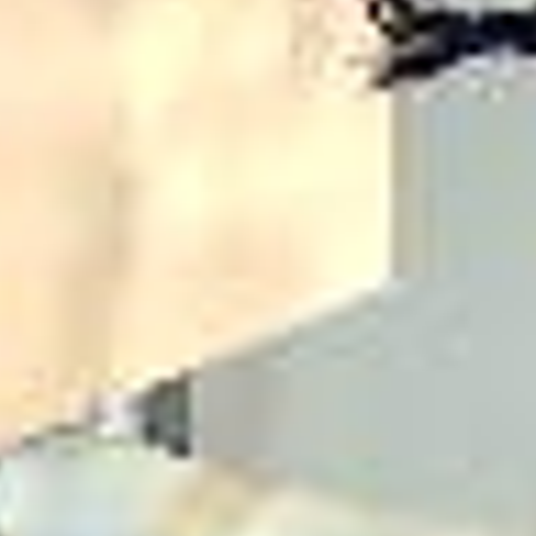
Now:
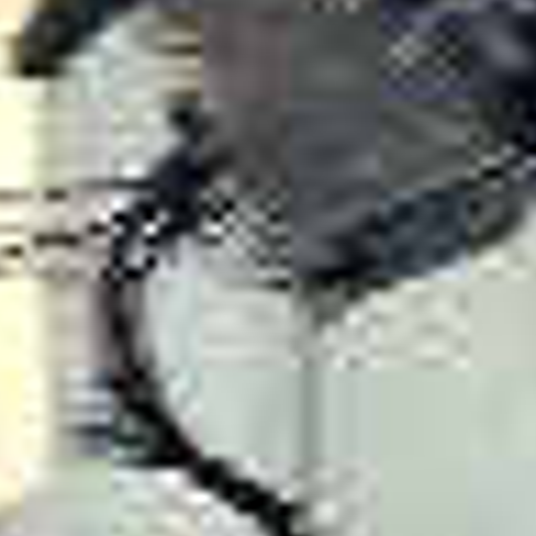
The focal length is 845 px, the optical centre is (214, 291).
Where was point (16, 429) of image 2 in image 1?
[377, 205]
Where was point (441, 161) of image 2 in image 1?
moved
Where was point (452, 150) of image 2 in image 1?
moved
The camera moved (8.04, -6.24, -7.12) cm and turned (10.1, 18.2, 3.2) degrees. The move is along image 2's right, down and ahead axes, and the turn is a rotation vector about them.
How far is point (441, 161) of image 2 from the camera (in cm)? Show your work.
In image 1: it moved, so can't triangulate
Depth ≈ 12.7 cm
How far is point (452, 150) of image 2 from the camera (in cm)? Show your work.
In image 1: it moved, so can't triangulate
Depth ≈ 12.7 cm
